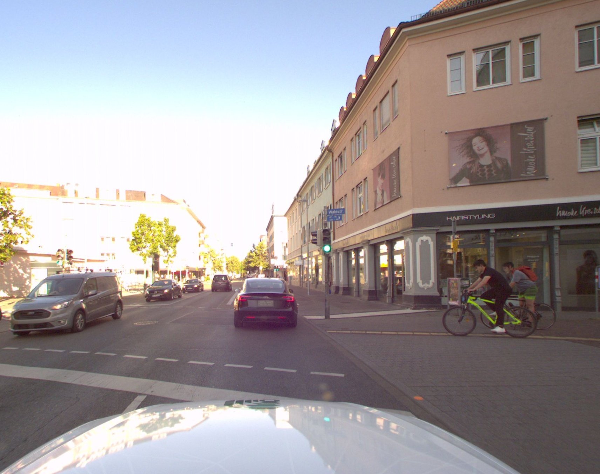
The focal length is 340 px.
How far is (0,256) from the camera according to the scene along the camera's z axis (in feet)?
59.2

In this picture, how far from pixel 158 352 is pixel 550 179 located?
14.3 meters

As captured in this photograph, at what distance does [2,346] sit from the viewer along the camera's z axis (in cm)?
720

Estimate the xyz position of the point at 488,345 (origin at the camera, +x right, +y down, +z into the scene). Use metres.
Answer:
(3.68, 2.19, 7.32)

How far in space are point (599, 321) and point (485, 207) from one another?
4.94m

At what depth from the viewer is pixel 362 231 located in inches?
791

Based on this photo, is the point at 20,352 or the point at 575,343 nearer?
the point at 20,352

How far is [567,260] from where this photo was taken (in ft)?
44.6

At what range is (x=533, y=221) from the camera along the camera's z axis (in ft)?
45.0

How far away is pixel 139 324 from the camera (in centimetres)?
1034

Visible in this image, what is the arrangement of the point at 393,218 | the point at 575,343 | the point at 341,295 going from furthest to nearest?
the point at 341,295 > the point at 393,218 > the point at 575,343

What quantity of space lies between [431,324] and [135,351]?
796cm

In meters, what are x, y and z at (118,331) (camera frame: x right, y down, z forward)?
(-5.40, 2.72, 9.14)

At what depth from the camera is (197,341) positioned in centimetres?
745

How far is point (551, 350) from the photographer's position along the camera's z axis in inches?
268

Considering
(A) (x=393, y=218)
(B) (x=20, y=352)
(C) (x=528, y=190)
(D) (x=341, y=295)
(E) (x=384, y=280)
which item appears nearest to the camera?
(B) (x=20, y=352)

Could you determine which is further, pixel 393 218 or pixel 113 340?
pixel 393 218

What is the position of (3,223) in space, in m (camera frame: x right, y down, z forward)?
(-18.60, -0.94, 18.86)

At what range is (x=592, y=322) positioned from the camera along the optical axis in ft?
34.3

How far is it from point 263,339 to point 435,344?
370cm

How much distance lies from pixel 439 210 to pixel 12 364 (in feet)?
46.6

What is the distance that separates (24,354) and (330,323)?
8091 mm

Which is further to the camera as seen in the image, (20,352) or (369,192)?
(369,192)
